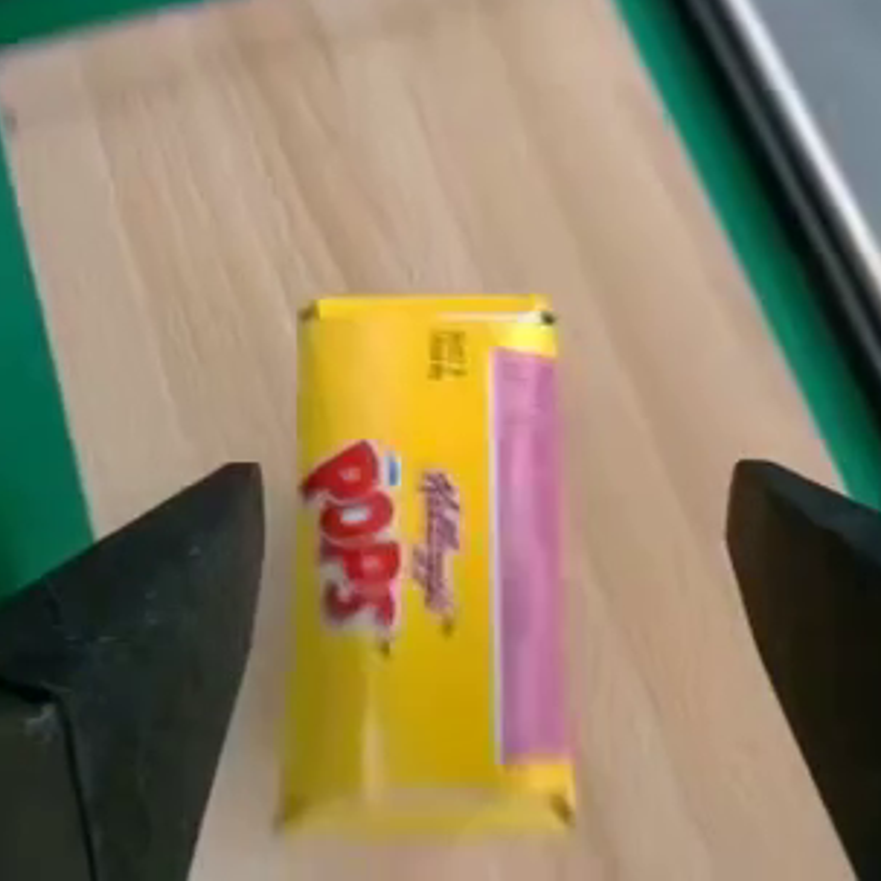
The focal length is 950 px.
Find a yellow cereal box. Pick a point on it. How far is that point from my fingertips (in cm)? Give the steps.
Where the fingertips would meet: pixel (521, 512), depth: about 10.9 cm
Yellow cereal box: pixel (425, 751), depth: about 12.2 cm
Ahead = object depth - fingertip depth = 12.2 - 10.9 = 1.3 cm
Right of the fingertips: about -1.1 cm
Down from the fingertips: about 3.3 cm
Distance = sqrt(ahead^2 + right^2 + down^2) = sqrt(1.3^2 + (-1.1)^2 + 3.3^2) = 3.7 cm
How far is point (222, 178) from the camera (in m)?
0.283
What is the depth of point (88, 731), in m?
0.063
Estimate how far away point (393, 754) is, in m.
0.122
